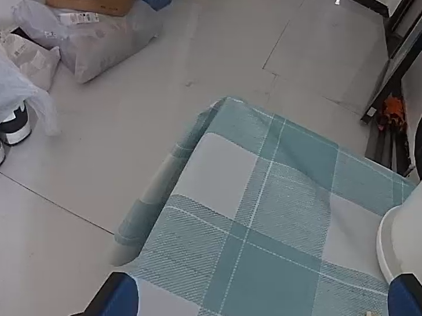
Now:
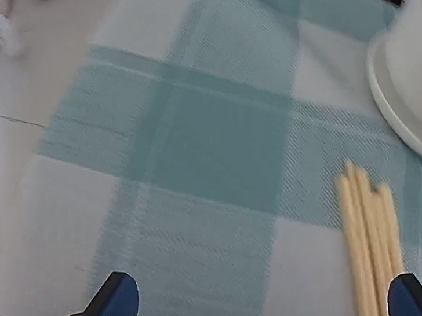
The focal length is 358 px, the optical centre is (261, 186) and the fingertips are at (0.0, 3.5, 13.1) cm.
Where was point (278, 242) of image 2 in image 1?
out of view
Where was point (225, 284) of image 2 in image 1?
out of view
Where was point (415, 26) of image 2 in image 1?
[415, 213]
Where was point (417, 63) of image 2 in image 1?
[414, 243]
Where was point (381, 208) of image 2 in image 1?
out of view
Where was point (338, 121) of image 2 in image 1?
[352, 279]
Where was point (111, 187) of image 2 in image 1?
[194, 312]
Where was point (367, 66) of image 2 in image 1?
[376, 238]
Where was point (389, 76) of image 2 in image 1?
[392, 247]
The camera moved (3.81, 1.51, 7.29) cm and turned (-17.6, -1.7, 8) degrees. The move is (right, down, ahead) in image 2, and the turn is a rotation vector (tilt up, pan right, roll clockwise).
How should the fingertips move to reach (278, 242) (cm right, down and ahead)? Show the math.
Same point in image 1: out of view, so can't triangulate
Depth by eye ≈ 15.9 cm
Right of the camera = (x - centre x) * depth / focal length = (278 - 261) * 15.9 / 358 = 0.8 cm
Down from the camera = (y - centre y) * depth / focal length = (242 - 186) * 15.9 / 358 = 2.5 cm
Offset = (right, down, depth) - fingertips = (0.8, 2.5, 15.9) - (0.0, 3.5, 13.1) = (0.8, -1.0, 2.8) cm
Between the fingers? no
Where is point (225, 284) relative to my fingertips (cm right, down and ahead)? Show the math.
Same point in image 1: out of view, so can't triangulate
Depth by eye ≈ 14.6 cm
Right of the camera = (x - centre x) * depth / focal length = (225 - 261) * 14.6 / 358 = -1.5 cm
Down from the camera = (y - centre y) * depth / focal length = (284 - 186) * 14.6 / 358 = 4.0 cm
Offset = (right, down, depth) - fingertips = (-1.5, 4.0, 14.6) - (0.0, 3.5, 13.1) = (-1.5, 0.5, 1.5) cm
Between the fingers? maybe
